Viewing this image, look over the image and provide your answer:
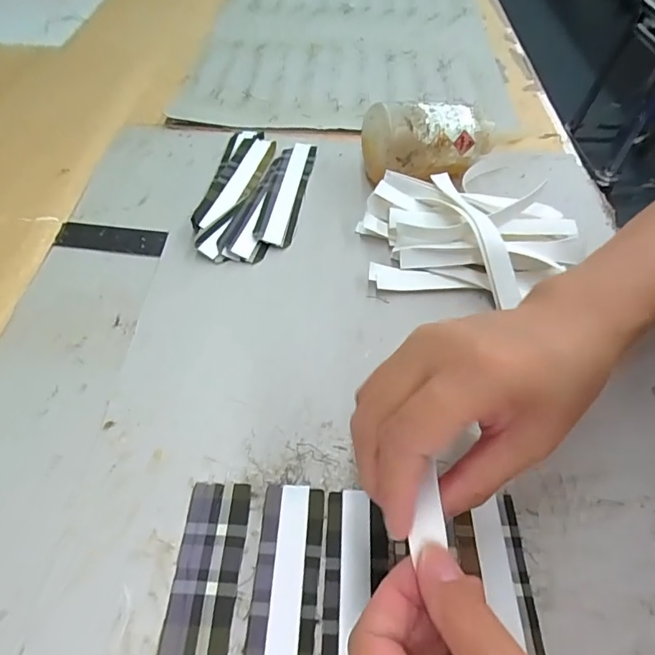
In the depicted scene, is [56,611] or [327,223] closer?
[56,611]

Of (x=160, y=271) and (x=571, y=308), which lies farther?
(x=160, y=271)

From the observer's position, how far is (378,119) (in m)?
0.40

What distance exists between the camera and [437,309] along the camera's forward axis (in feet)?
1.15

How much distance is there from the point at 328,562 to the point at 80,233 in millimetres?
320

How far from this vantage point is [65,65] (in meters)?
0.58

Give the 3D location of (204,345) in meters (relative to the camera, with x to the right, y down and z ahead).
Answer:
(-0.084, 0.012, 0.330)

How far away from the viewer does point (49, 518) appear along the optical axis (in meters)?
0.26

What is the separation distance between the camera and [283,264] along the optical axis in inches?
14.93

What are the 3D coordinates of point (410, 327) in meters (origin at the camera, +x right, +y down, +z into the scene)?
(0.058, 0.000, 0.338)

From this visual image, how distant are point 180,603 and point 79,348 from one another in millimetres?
179

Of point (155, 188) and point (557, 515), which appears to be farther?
point (155, 188)

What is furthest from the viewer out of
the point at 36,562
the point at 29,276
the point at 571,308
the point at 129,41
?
the point at 129,41

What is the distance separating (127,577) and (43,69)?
1.913ft

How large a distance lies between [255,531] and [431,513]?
0.345 feet

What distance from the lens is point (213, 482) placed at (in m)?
0.27

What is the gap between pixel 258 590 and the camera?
0.774 ft

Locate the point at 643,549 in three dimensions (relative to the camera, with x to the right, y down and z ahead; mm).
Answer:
(163, 114, 249)

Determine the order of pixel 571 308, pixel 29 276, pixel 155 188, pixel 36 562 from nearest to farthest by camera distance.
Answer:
pixel 571 308 → pixel 36 562 → pixel 29 276 → pixel 155 188

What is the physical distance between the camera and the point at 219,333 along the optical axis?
33.8 cm

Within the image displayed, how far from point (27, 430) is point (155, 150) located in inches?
11.79

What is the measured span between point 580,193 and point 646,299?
24.0cm

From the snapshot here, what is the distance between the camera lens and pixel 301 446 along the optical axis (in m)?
0.28
